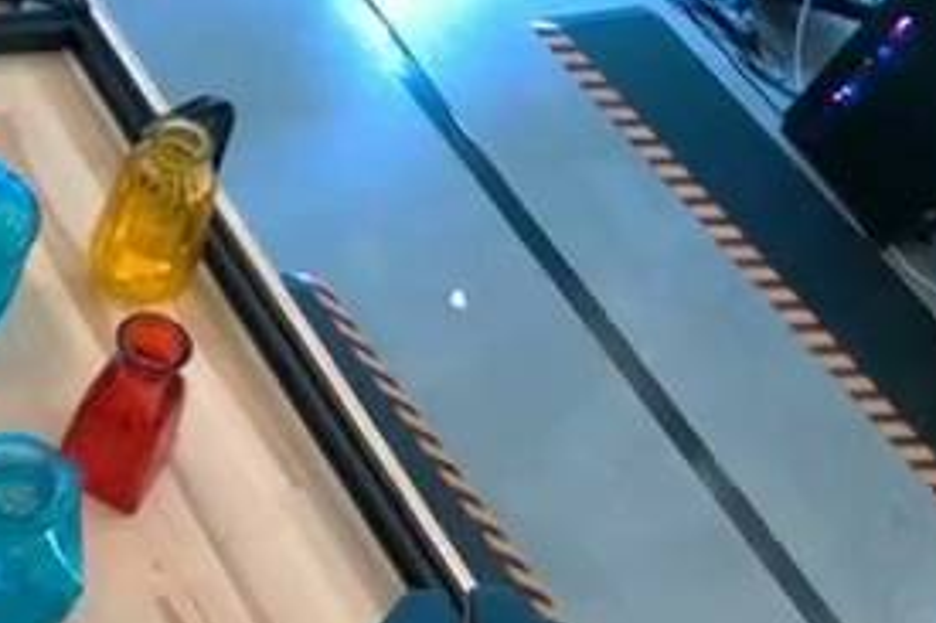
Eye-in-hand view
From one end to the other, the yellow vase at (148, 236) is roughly 11.7 centimeters.
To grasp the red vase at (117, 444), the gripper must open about 4.9 centimeters.
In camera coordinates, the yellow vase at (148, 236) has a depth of 64.6 centimeters.
